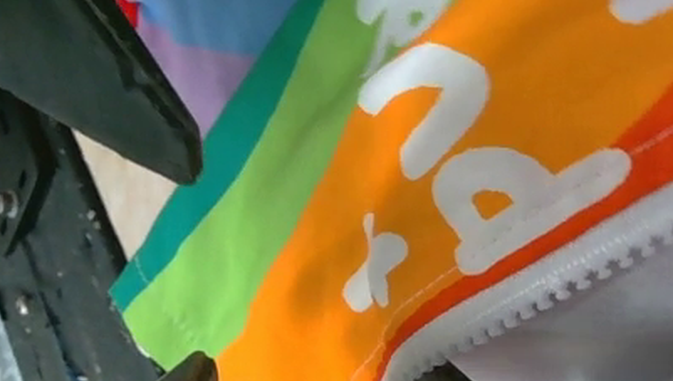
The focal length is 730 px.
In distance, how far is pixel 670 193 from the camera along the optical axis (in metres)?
0.106

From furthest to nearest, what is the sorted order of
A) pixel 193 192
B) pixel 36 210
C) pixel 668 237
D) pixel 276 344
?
pixel 36 210
pixel 193 192
pixel 276 344
pixel 668 237

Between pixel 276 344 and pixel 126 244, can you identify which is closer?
pixel 276 344

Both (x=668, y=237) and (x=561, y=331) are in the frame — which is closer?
(x=668, y=237)

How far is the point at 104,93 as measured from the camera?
135 millimetres

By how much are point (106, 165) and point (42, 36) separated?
0.170 m

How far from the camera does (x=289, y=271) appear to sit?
0.558 ft

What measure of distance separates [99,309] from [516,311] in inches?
8.88

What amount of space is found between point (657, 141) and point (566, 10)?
0.025 meters

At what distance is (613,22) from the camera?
0.365ft

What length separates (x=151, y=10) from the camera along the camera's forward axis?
0.222 m

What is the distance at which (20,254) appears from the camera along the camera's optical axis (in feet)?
1.153

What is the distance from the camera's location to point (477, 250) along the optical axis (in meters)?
0.125

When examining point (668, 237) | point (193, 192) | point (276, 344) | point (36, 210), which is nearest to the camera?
point (668, 237)

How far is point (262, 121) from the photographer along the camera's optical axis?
0.583 ft

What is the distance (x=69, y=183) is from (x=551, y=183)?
0.837 feet

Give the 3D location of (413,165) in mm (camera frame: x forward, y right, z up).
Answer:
(136, 14, 4)

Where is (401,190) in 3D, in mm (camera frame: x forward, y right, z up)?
(139, 12, 0)

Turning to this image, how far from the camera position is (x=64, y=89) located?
0.464 ft

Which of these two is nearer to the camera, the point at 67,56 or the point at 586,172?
the point at 586,172

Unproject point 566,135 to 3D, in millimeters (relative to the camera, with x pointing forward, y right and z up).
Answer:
(115, 36, 8)

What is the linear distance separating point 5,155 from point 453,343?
286 millimetres

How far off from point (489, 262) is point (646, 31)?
0.043 metres
